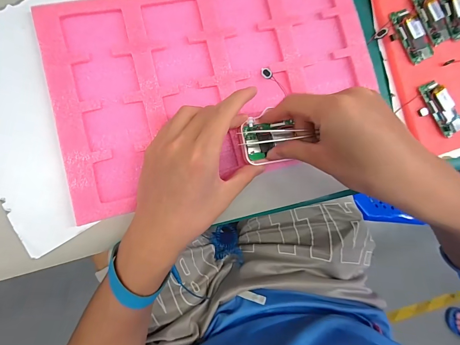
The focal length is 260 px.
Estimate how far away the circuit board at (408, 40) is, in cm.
34.0
